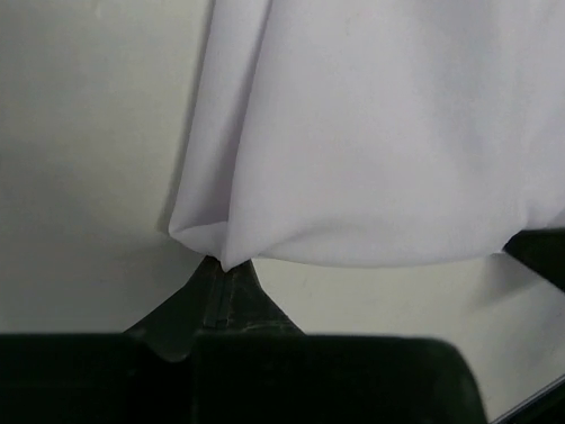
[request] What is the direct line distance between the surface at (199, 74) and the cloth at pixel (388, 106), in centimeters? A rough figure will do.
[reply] 7cm
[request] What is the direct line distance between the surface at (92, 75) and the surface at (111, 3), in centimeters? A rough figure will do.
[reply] 2cm
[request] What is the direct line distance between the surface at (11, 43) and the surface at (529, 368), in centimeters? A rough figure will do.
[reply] 44cm
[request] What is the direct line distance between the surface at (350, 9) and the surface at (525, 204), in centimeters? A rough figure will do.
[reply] 15cm
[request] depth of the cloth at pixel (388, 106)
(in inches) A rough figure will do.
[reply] 6in
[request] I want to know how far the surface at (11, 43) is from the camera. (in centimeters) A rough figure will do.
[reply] 9cm
